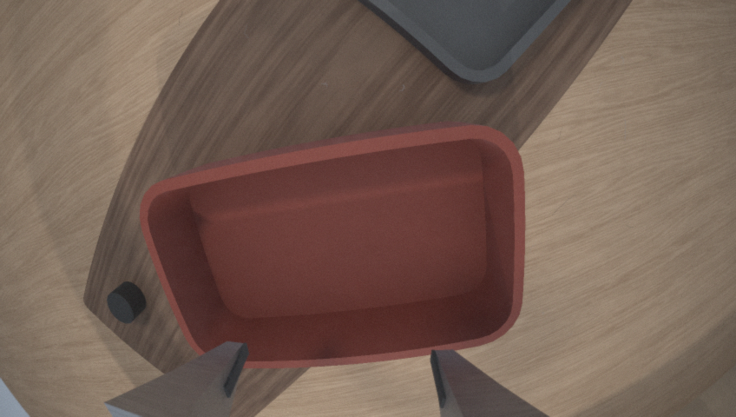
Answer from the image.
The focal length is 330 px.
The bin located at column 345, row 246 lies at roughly 22.8 cm from the camera.
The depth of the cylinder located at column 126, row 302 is 22.7 cm.
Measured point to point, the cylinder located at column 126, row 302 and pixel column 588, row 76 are 41.2 cm apart.
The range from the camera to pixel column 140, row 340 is 26.9 cm.
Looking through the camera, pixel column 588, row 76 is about 19.3 cm away.
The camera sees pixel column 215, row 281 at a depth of 24.0 cm.
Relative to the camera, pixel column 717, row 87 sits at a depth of 18.2 cm.
